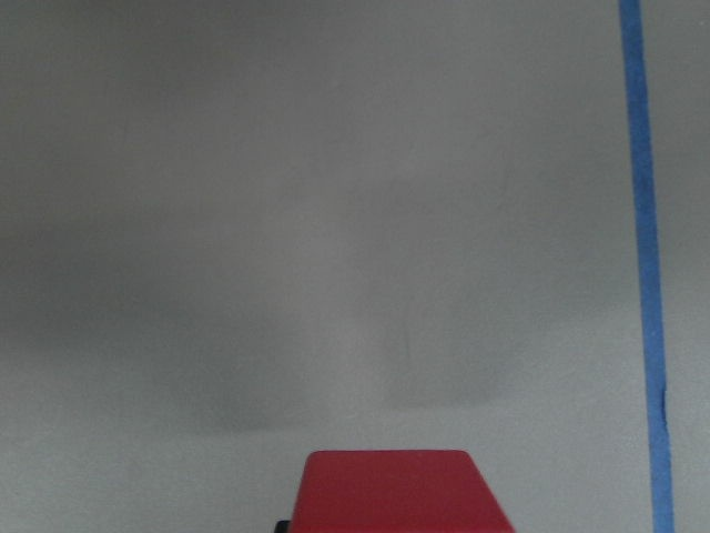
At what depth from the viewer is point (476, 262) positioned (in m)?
0.237

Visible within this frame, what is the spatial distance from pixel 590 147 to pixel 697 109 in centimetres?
5.4

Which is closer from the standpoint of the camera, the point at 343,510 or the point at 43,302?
the point at 343,510

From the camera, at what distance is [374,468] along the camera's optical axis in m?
0.143

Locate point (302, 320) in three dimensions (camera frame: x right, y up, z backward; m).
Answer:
(-0.024, -0.023, -0.234)

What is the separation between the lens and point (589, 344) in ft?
0.790

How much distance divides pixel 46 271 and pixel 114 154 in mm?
60

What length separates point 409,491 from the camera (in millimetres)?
130

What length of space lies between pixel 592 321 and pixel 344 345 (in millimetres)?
116

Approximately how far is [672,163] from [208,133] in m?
0.214

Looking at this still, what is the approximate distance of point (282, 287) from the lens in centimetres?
23.3

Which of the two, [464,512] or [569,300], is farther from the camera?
[569,300]

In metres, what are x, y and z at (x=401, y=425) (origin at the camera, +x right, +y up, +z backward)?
(0.021, -0.072, -0.238)

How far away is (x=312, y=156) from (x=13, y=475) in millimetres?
197

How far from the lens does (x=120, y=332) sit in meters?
0.231

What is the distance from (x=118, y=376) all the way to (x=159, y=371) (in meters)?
0.018

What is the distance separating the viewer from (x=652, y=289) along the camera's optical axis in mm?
241

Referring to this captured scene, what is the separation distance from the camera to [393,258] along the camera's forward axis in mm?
235

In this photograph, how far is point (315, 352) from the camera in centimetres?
23.5

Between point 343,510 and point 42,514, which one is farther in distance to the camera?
point 42,514

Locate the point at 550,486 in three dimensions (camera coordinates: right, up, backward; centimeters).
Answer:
(9.2, -10.2, -24.2)
